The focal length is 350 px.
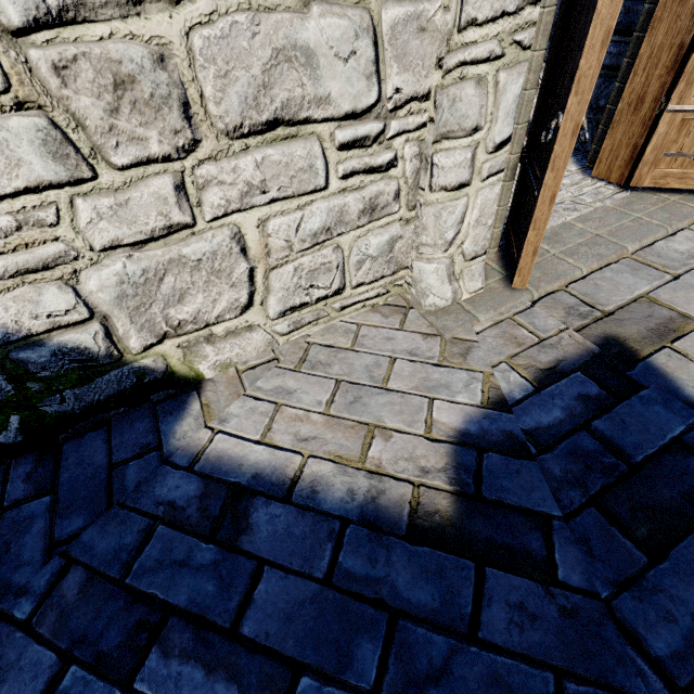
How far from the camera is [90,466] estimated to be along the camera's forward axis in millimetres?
2004

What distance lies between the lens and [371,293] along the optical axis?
2.63 meters

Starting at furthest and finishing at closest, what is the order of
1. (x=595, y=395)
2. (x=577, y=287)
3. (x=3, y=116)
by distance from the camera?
(x=577, y=287) > (x=595, y=395) > (x=3, y=116)

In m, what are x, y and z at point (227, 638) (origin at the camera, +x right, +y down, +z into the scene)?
(-0.49, 1.19, 1.42)

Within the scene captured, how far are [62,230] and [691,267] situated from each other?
4165 millimetres

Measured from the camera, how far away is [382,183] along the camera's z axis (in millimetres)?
2102

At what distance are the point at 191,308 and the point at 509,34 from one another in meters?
2.12

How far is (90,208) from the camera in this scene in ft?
4.97

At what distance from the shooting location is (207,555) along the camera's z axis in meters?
1.61

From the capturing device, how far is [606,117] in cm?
357

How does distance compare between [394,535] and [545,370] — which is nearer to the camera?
[394,535]

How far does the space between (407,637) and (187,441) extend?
148 centimetres

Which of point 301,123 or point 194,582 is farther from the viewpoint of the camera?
point 301,123

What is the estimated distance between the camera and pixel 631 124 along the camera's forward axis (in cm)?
330

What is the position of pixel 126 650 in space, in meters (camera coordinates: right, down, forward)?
(-0.91, 1.24, 1.42)

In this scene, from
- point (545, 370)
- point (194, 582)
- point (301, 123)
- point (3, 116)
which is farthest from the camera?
point (545, 370)

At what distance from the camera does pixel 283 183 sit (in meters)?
1.83

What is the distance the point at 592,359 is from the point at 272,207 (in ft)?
7.10

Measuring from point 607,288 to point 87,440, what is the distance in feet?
12.2

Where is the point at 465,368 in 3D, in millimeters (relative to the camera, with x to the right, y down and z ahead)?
(761, 135, 2223)

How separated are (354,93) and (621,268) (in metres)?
2.49

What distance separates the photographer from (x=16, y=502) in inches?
75.7

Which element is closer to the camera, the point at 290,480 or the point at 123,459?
the point at 290,480
